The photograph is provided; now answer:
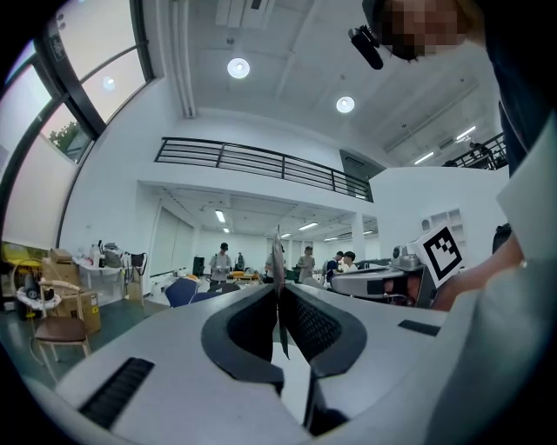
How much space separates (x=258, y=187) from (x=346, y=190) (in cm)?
330.0

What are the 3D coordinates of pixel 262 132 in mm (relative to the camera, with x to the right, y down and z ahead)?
(-560, -2935, 3883)

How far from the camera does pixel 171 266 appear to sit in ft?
15.832

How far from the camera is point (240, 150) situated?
3375 millimetres

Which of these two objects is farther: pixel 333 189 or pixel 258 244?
pixel 258 244

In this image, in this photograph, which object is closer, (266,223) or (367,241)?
(266,223)

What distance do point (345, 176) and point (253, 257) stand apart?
7.166 meters

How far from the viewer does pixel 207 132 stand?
3242mm

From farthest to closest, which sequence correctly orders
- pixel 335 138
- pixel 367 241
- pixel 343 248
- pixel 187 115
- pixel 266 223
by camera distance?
pixel 343 248 > pixel 367 241 > pixel 266 223 > pixel 335 138 > pixel 187 115

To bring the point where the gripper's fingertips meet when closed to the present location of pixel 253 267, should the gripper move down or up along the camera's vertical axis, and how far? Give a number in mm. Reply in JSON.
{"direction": "down", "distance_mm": 3079}

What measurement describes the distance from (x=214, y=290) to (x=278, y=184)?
264.8 cm

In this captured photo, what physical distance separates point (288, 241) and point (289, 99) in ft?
24.864

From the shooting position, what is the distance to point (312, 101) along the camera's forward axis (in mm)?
3823

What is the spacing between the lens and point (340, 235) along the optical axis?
7568mm

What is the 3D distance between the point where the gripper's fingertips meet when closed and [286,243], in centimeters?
861.1

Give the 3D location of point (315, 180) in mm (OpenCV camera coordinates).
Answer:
(1128, -1259, 3931)

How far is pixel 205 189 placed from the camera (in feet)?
9.167

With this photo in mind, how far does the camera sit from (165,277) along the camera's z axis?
4004 mm

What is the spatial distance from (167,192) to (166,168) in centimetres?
149.8

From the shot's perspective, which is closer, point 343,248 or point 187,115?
point 187,115

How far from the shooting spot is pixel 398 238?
3400 mm

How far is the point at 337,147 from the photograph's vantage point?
496.0cm

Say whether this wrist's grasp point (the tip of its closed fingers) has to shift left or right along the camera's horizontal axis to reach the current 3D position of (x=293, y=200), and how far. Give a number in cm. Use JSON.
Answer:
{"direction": "right", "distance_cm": 35.6}

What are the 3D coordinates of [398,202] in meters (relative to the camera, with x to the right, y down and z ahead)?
(3.980, -0.622, 3.511)

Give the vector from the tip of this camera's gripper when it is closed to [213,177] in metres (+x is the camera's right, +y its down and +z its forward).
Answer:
(-1.499, -1.031, 2.628)

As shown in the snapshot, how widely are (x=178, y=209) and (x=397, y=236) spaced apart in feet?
26.499

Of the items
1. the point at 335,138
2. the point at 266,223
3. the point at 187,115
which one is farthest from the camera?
the point at 266,223
